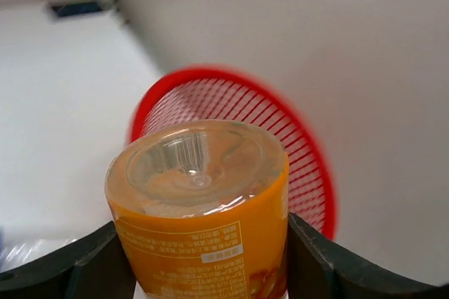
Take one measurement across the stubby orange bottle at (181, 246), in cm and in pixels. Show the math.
Actual span ≈ 5.0 cm
Edges: (123, 245), (287, 248)
Span in pixels = sqrt((287 - 123)^2 + (248 - 245)^2) = 164 px
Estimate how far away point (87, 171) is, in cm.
47.1
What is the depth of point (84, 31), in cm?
55.4
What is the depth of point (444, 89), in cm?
41.5
